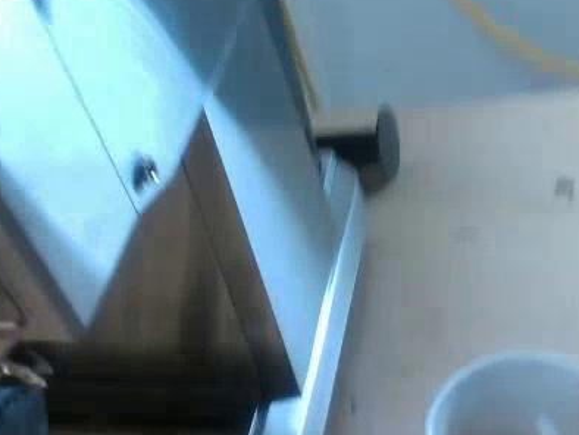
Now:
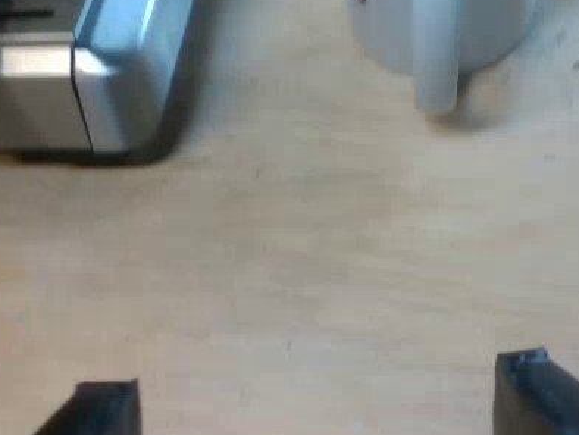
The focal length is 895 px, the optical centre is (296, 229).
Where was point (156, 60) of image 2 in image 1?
out of view
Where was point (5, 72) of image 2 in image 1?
out of view
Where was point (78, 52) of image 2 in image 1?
out of view
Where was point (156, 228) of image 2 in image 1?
out of view
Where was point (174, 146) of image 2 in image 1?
out of view
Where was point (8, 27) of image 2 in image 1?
out of view
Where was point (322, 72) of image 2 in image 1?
out of view
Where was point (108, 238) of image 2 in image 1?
out of view
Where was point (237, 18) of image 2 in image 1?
out of view
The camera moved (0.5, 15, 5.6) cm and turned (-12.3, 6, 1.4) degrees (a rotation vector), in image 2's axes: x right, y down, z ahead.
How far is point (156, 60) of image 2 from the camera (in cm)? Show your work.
Same point in image 1: out of view, so can't triangulate
Depth by eye: about 35.5 cm
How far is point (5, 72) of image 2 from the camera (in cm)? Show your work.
Same point in image 1: out of view, so can't triangulate
Depth by eye: about 34.1 cm
